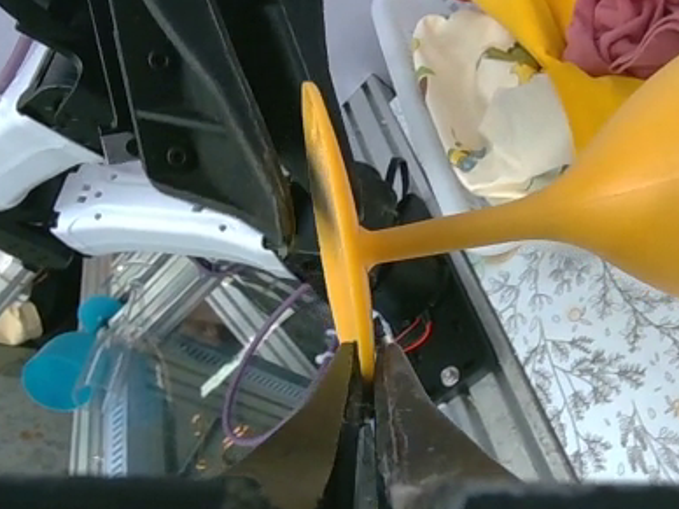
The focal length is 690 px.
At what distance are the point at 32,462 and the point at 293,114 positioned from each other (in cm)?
228.4

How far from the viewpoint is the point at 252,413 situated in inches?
25.85

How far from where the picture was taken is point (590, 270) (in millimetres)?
458

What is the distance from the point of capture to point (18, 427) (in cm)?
223.3

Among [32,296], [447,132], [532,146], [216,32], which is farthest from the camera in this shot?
[32,296]

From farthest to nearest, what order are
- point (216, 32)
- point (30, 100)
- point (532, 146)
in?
point (532, 146) → point (30, 100) → point (216, 32)

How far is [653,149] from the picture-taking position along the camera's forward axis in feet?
0.47

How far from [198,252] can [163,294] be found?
401 millimetres

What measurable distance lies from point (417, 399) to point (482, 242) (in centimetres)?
5.8

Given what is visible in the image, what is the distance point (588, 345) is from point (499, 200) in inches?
4.38

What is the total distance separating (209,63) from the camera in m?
0.17

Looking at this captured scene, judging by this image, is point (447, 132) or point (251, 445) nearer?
point (447, 132)

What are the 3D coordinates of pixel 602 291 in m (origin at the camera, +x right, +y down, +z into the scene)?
(0.174, 0.024, 0.444)

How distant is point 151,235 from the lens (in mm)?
494

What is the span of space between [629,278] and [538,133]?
127 millimetres

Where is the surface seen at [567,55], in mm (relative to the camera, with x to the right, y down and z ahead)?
(137, -119, 406)

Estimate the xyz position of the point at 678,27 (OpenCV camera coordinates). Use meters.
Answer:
(0.170, -0.114, 0.336)

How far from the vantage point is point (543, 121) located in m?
0.37

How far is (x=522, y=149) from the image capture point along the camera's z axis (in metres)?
0.39

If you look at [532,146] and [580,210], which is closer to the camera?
[580,210]

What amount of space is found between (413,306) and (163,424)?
15.56 inches

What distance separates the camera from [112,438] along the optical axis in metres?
0.82

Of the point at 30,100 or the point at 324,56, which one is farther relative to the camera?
the point at 30,100
